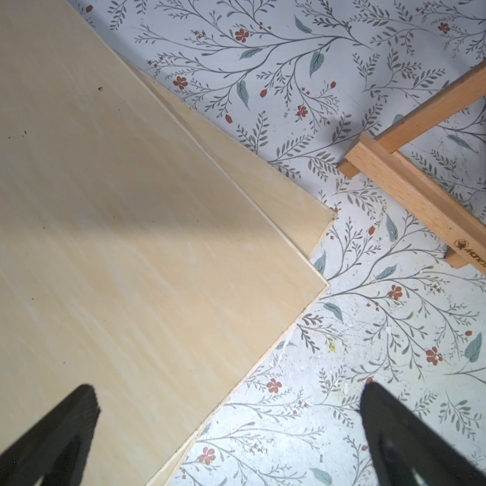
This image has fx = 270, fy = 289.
Along where the gripper points, the separation between its tips and the pale plywood board at (58, 257) is 5.4 in.
